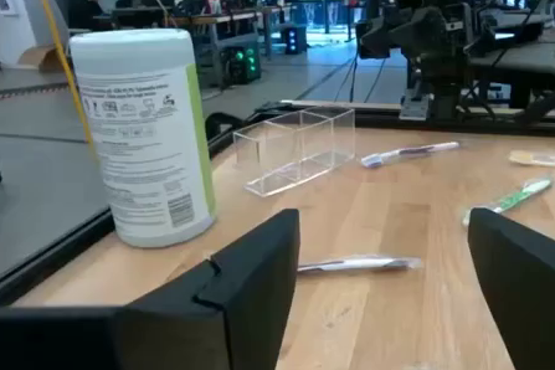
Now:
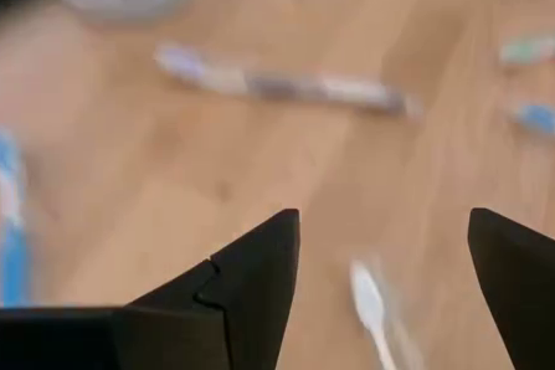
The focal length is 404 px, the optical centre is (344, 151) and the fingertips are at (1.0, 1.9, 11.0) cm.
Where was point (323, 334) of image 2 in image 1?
out of view
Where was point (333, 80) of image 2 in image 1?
[348, 256]
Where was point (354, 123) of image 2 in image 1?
[374, 280]
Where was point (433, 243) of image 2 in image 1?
[464, 351]
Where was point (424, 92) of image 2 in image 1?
[415, 252]
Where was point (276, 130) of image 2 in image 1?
[314, 298]
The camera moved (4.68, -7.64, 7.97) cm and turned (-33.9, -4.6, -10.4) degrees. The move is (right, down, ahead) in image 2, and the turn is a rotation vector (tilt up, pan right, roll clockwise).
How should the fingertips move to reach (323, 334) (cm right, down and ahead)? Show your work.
Match in image 1: out of view, so can't triangulate
Estimated depth ≈ 20.1 cm
Right of the camera = (x − centre x) × depth ÷ focal length = (323 − 344) × 20.1 ÷ 404 = -1.0 cm
Down from the camera = (y − centre y) × depth ÷ focal length = (334 − 151) × 20.1 ÷ 404 = 9.1 cm
From the fingertips = (right, down, depth) − fingertips = (-1.0, 9.1, 20.1) − (1.0, 1.9, 11.0) = (-2.0, 7.2, 9.1) cm
Would closing now pinch that exact spot? no
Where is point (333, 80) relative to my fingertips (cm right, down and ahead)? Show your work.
Match in image 1: (348, 256)
Lens distortion: small
With the camera's turn undone = (348, 256) rotated by (33.9, 4.6, 10.4) degrees = (385, 13)
Shift in y = 13 − 80 = -67 px
Pixels from centre = 13 − 151 = -138 px
Depth = (focal length × move down − pixels from centre × move ahead) ÷ shift = (404 × (-7.64) − (-138) × 7.97) ÷ (-67) = (-3086.56 − (-1099.86)) ÷ (-67) = -1986.7 ÷ (-67) = 29.7 cm
Right of the camera = (x − centre x) × depth ÷ focal length = (333 − 344) × 29.7 ÷ 404 = -0.8 cm
Down from the camera = (y − centre y) × depth ÷ focal length = (80 − 151) × 29.7 ÷ 404 = -5.2 cm
From the fingertips = (right, down, depth) − fingertips = (-0.8, -5.2, 29.7) − (1.0, 1.9, 11.0) = (-1.8, -7.1, 18.7) cm
Would closing now pinch that exact spot? no
